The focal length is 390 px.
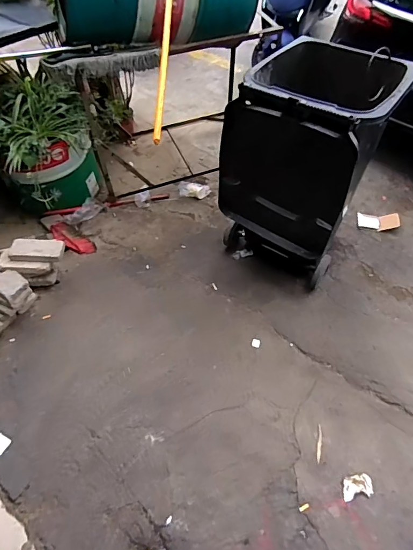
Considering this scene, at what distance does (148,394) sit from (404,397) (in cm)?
112.0

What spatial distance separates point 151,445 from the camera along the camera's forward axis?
158.5cm

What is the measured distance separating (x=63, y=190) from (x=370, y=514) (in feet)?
7.00

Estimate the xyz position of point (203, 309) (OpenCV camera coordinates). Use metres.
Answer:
(-0.018, 0.172, 2.003)

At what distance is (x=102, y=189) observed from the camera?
100.28 inches

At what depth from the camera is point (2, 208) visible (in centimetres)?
239.6

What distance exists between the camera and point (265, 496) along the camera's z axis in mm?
1487

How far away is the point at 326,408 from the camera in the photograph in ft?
5.63

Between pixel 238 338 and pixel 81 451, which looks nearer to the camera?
pixel 81 451

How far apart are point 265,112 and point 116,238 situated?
1.25 metres

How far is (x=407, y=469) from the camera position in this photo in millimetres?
1580

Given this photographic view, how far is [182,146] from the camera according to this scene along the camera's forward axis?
2.81m

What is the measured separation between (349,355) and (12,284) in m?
1.61

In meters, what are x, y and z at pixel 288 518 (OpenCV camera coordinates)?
(0.286, 0.842, 1.442)

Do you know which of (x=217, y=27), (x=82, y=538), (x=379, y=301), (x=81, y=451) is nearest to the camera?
(x=82, y=538)

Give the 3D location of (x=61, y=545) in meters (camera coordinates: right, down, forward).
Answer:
(-0.481, 0.890, 1.372)

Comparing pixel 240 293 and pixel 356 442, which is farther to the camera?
pixel 240 293

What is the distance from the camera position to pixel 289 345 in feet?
6.29

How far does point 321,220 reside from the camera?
1611 mm

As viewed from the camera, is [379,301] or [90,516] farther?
[379,301]

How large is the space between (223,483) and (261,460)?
0.17 m

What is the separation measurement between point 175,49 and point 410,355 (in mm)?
1878

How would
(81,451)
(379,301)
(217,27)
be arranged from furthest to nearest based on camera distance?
(379,301) > (217,27) > (81,451)
